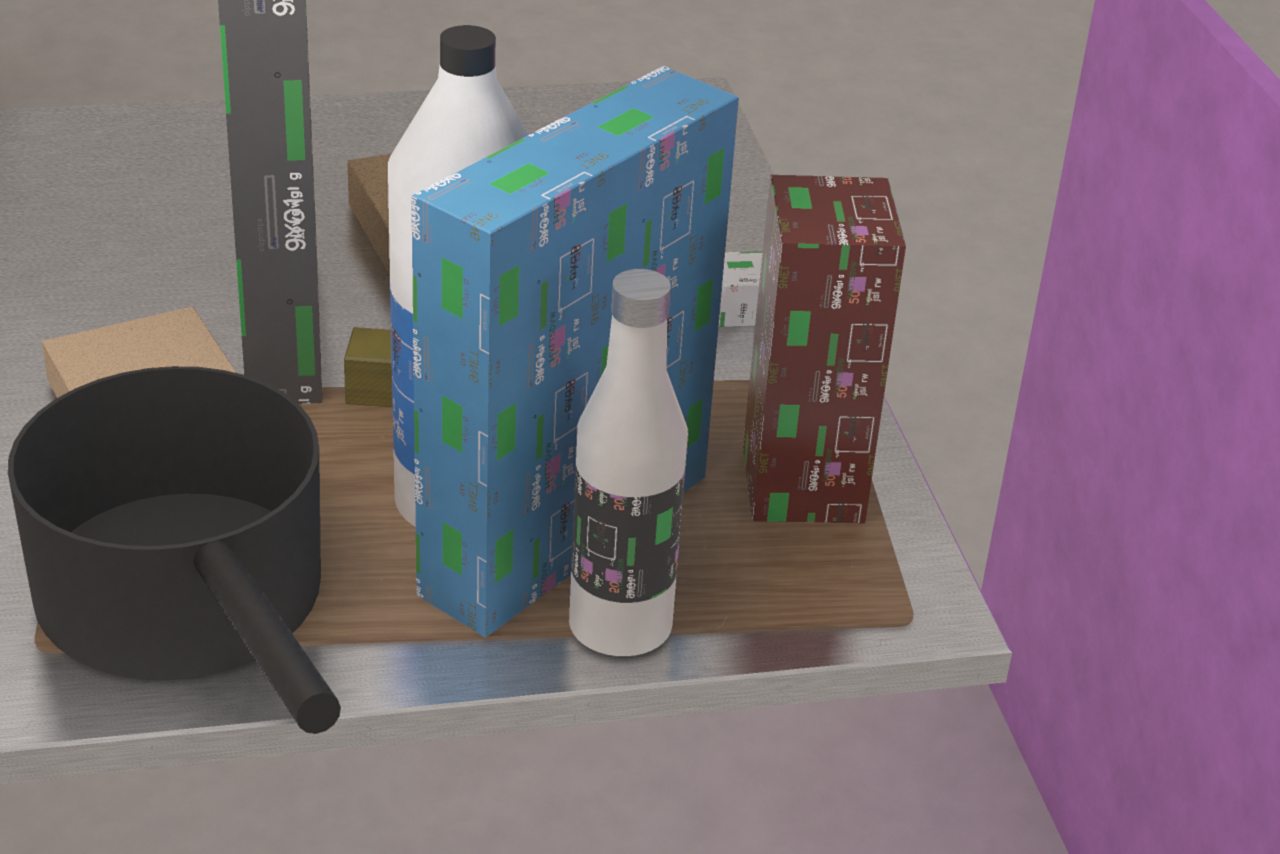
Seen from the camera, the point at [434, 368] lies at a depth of 1.13 m.
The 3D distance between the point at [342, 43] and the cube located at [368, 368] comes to 2.11 m.
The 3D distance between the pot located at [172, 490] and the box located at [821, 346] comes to 0.41 m.
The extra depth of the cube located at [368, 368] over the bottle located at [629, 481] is 0.24 m.
